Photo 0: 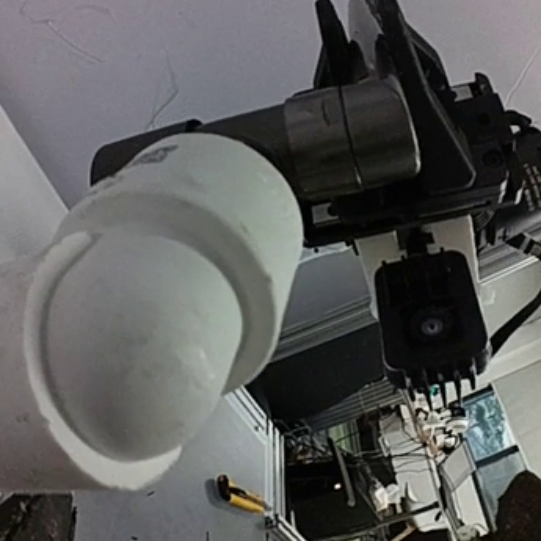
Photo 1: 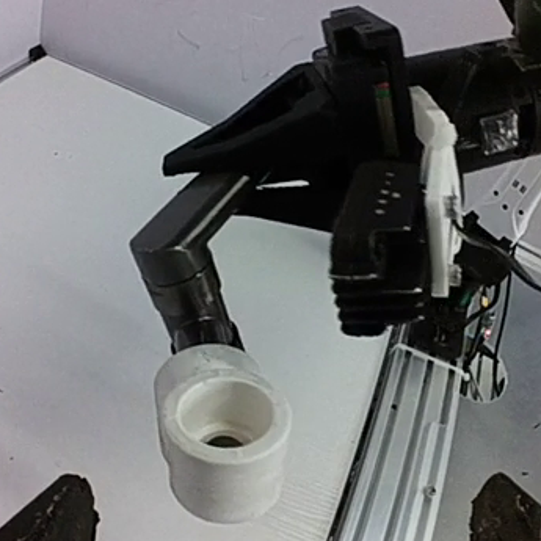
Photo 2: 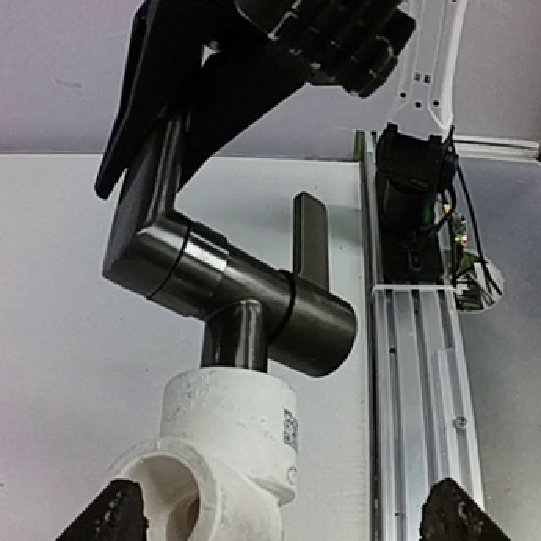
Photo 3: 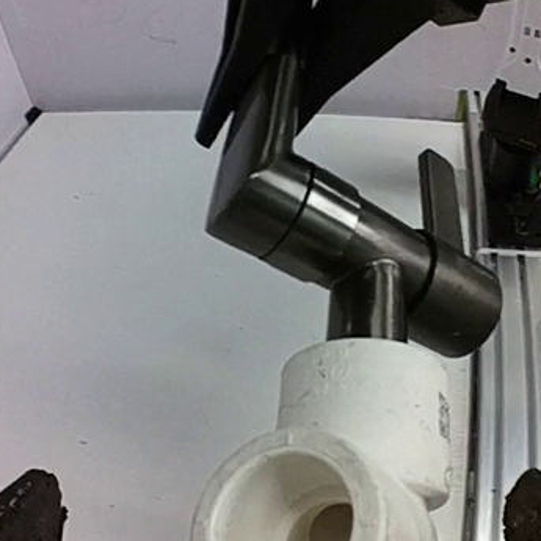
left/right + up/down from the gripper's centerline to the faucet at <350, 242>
0.014 m right, 0.032 m up

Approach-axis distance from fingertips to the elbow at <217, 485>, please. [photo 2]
about 0.005 m

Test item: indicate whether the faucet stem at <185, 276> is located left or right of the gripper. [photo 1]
left

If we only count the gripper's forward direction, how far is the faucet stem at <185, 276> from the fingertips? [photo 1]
about 0.095 m

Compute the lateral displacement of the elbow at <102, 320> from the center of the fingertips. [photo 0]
0.019 m left

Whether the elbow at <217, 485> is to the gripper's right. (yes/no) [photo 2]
no

